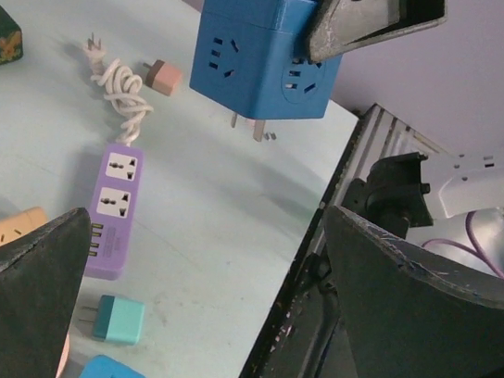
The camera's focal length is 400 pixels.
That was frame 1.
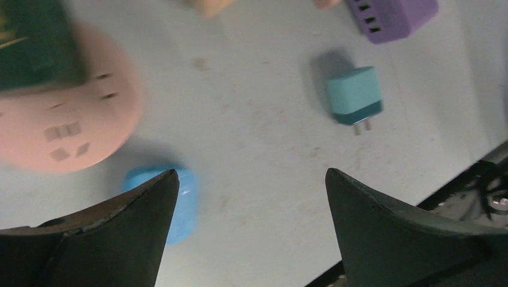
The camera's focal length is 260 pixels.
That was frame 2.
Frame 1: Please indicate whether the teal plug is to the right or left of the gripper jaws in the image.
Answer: left
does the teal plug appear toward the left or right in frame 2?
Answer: right
